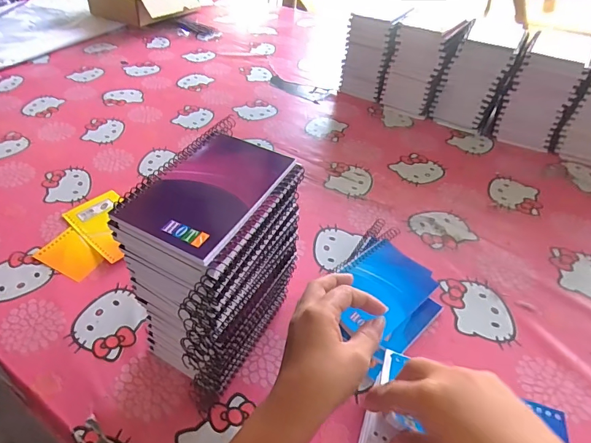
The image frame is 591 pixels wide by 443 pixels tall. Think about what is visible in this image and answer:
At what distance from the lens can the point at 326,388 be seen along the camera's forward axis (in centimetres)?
29.2

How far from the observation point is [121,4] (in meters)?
1.014

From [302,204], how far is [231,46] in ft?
2.111

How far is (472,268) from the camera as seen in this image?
546mm

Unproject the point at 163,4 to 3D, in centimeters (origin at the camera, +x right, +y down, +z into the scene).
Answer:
(-35.5, -58.2, 102.2)

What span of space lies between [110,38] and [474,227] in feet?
3.169

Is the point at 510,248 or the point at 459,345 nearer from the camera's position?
the point at 459,345

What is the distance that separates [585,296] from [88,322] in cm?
58.0

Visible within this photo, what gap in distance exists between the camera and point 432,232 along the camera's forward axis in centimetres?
58.7

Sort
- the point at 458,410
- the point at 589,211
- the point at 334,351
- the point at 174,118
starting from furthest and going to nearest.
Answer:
the point at 174,118 > the point at 589,211 > the point at 334,351 > the point at 458,410

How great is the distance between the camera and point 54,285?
442 millimetres

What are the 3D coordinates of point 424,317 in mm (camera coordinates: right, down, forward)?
(140, 106, 476)

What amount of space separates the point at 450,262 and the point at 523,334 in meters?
0.108

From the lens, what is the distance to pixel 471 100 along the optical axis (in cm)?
77.1

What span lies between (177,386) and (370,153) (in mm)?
497

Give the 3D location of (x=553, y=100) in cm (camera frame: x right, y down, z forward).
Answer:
(41.8, -20.1, 72.1)

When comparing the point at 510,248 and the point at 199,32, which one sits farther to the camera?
the point at 199,32

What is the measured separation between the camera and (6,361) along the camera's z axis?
0.375m

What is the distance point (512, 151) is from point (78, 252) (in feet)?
2.409

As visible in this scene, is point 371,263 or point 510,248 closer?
point 371,263

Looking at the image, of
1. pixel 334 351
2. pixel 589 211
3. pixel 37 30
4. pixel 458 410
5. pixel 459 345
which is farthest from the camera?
pixel 37 30

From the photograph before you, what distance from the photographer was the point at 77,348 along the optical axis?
0.392 m

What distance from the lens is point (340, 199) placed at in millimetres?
619
